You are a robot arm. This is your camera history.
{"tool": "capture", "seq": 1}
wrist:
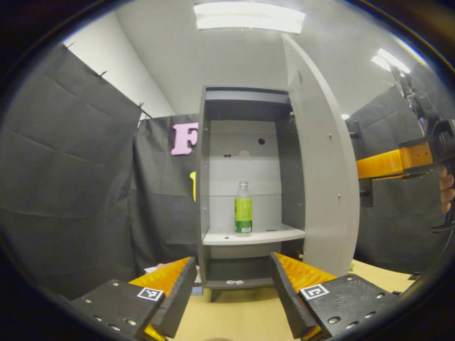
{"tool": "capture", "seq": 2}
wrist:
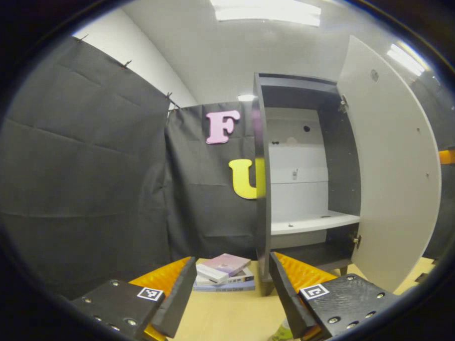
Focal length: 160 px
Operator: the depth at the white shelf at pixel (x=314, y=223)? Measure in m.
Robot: Around 0.499 meters.
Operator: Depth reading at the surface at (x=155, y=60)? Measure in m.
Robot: 1.497 meters, roughly.
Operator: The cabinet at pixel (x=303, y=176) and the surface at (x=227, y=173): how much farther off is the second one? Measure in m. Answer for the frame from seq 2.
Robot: Just about 0.423 meters.
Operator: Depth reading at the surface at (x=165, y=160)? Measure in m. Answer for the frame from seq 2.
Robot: Estimated at 1.217 meters.
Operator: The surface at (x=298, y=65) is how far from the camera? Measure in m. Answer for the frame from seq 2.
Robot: Estimated at 1.817 meters.
